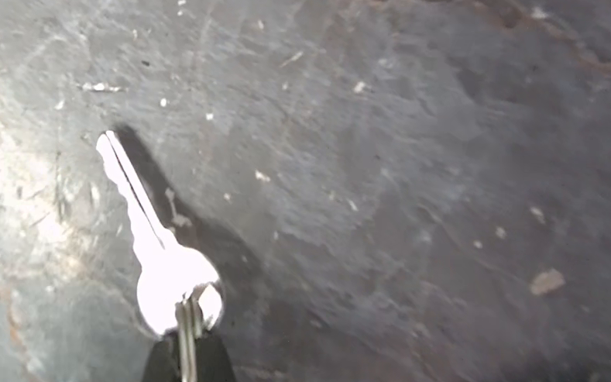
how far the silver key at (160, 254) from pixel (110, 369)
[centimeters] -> 2.5 centimeters.
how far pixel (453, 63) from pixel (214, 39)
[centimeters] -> 4.8 centimeters.
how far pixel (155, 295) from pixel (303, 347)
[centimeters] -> 3.2 centimeters.
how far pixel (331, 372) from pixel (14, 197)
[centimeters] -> 7.3 centimeters.
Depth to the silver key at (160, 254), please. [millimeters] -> 107 millimeters.
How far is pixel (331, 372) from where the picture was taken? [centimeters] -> 11.9 centimeters.
